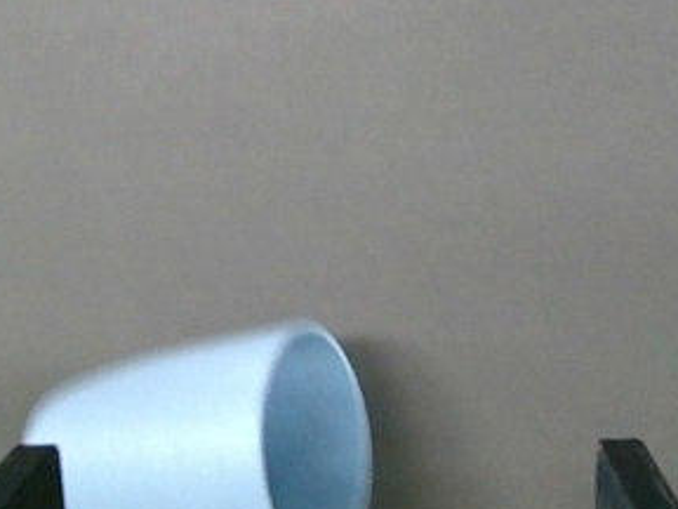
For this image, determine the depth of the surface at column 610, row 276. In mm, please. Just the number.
318
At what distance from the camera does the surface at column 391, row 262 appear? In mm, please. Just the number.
343
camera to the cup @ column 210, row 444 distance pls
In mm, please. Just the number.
294
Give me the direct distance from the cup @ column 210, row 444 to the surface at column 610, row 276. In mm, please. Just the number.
146
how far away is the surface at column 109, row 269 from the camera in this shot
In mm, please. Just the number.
383
